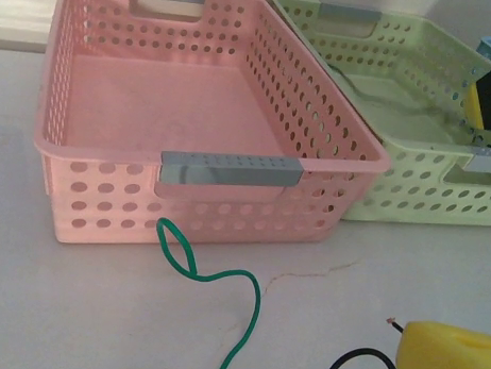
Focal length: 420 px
For this frame, decide whether the end effector is aligned with the pink basket at x=112, y=163 to within 2 cm.

no

Depth of the pink basket at x=112, y=163 from the viewer in centimeters? A rough figure will do. Digits only.

21

